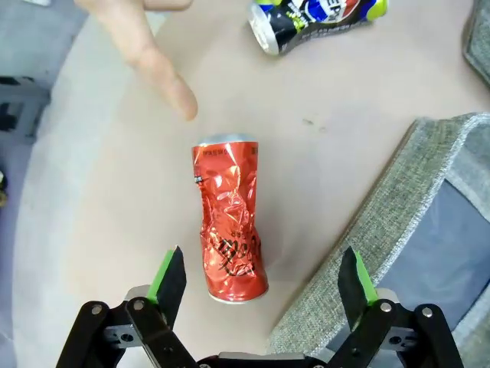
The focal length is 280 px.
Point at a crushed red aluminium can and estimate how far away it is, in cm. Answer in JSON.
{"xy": [225, 159], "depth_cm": 18.8}
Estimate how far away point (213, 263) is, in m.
0.208
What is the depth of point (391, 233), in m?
0.162
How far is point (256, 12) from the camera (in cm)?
17.7
